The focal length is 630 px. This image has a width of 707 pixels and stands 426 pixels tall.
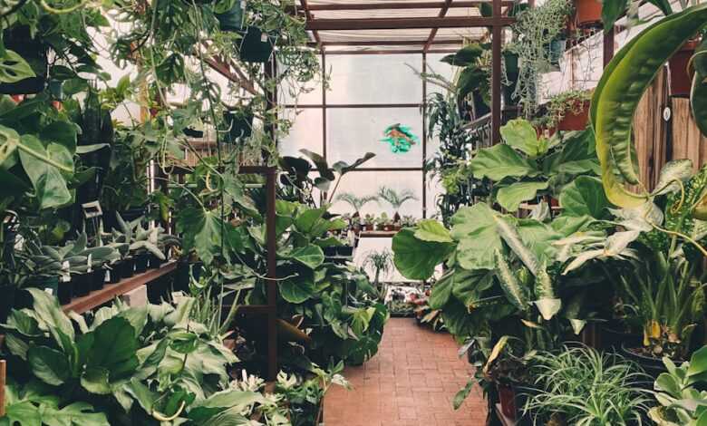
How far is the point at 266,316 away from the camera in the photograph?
147 inches

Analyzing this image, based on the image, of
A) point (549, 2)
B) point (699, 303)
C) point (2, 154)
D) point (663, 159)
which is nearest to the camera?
point (2, 154)

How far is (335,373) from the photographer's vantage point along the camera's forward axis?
3.60 m

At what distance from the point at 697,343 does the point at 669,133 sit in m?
0.83

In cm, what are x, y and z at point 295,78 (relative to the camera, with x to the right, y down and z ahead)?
(-42, -98, 459)

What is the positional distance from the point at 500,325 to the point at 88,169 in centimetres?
179

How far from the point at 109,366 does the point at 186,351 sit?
313 millimetres

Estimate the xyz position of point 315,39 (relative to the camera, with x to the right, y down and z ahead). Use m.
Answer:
(-0.43, -1.97, 7.15)

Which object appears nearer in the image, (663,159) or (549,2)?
(663,159)

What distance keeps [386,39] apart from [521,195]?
4.56 m

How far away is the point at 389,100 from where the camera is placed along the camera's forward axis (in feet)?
26.9

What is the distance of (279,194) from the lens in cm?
509

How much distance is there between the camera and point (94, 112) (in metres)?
2.52

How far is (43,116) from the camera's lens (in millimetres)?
1704

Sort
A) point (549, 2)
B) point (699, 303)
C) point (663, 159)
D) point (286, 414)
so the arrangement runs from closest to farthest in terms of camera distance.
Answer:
point (699, 303), point (663, 159), point (286, 414), point (549, 2)

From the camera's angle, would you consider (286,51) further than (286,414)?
Yes

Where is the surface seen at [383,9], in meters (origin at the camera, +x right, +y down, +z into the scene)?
(0.31, -2.09, 6.45)

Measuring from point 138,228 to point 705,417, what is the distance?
7.88 ft

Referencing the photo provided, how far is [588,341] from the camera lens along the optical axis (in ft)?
8.82

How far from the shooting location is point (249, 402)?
7.02 ft

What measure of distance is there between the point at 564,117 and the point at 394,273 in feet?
14.2

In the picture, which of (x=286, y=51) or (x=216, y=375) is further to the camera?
(x=286, y=51)

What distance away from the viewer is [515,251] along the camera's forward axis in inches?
104
